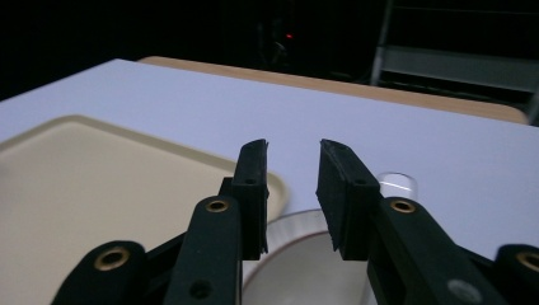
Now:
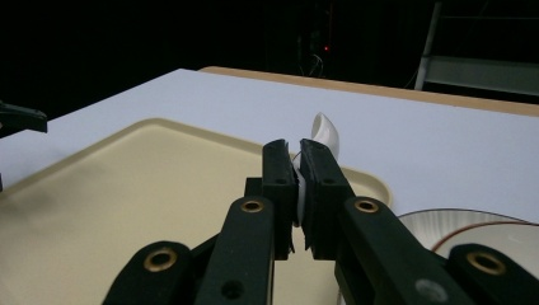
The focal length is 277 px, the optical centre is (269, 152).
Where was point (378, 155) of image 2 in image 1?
[292, 152]
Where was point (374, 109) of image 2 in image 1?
[301, 104]
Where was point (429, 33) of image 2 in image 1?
[384, 23]
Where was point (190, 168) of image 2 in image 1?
[100, 170]
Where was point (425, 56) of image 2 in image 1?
[381, 46]
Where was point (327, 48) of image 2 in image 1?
[290, 36]
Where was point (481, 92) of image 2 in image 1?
[432, 81]
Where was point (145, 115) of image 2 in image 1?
[67, 111]
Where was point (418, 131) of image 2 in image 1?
[337, 127]
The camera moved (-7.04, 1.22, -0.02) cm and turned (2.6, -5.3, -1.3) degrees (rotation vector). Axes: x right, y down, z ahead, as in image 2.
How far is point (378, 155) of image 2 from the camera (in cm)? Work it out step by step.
Match in image 1: (292, 152)
Lens distortion: small
With the camera's turn undone = (292, 152) rotated by (-2.6, 5.3, 1.3) degrees = (318, 165)
Shift in x = 318 - 378 = -60 px
Pixels from centre = 318 - 269 = 49 px
Depth = (focal length * move right - pixels from centre * move ahead) / shift = (277 * (-7.04) - 49 * (-0.02)) / (-60) = (-1950.08 - (-0.98)) / (-60) = -1949.1 / (-60) = 32.5 cm
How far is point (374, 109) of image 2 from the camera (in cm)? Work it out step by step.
Match in image 1: (301, 104)
Lens distortion: small
With the camera's turn undone = (301, 104) rotated by (-2.6, 5.3, 1.3) degrees = (328, 117)
Shift in x = 328 - 374 = -46 px
Pixels from centre = 328 - 269 = 59 px
Depth = (focal length * move right - pixels from centre * move ahead) / shift = (277 * (-7.04) - 59 * (-0.02)) / (-46) = (-1950.08 - (-1.18)) / (-46) = -1948.9 / (-46) = 42.4 cm
